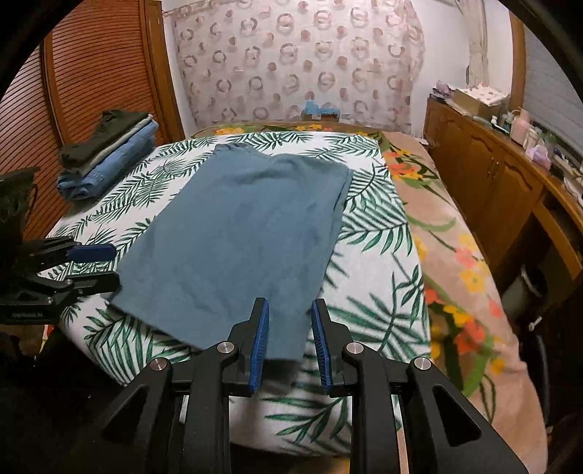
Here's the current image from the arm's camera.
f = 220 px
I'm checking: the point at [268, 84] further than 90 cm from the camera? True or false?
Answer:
True
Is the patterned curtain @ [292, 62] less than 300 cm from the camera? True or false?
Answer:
True
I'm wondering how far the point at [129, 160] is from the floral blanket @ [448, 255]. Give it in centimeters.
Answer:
That's roughly 77.0 cm.
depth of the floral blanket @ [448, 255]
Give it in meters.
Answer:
It's roughly 0.481 m from the lens.
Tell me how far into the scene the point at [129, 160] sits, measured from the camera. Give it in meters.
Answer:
Maybe 0.389 m.
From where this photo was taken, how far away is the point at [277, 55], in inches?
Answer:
About 58.5 in from the camera.
